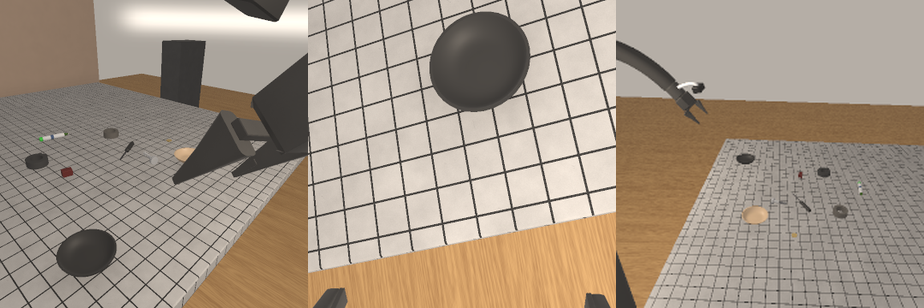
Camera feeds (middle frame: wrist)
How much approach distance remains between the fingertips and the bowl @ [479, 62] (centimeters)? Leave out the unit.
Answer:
28.5
